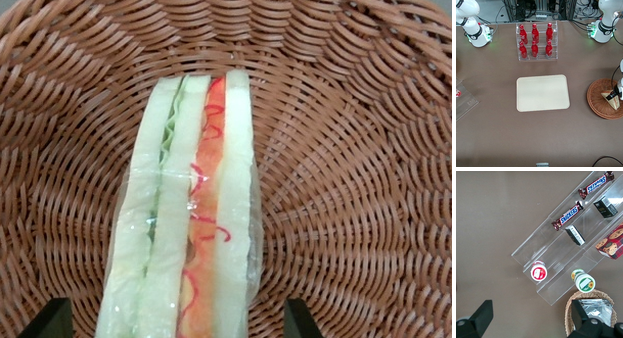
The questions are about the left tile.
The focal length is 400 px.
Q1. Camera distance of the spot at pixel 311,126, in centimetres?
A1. Around 21.5 centimetres.

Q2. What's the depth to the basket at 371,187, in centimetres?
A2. It's 21.8 centimetres away.

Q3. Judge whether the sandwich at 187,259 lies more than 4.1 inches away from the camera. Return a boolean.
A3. true

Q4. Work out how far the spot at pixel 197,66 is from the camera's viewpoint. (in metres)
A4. It's about 0.210 metres away.

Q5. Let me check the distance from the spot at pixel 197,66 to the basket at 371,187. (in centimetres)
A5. Roughly 11.4 centimetres.

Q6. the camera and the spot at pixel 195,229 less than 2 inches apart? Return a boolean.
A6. false

